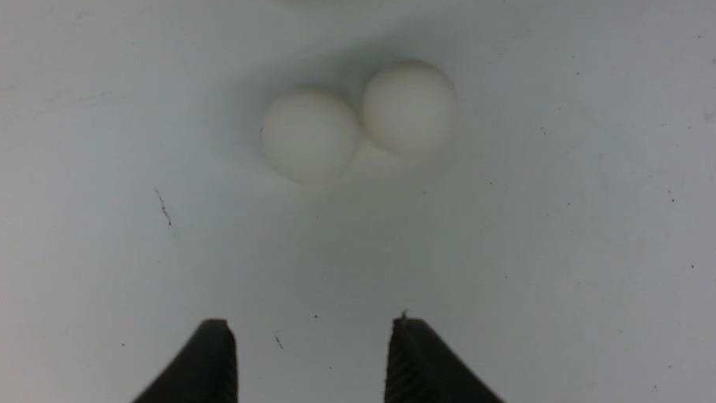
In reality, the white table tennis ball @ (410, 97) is 4.0 cm wide.
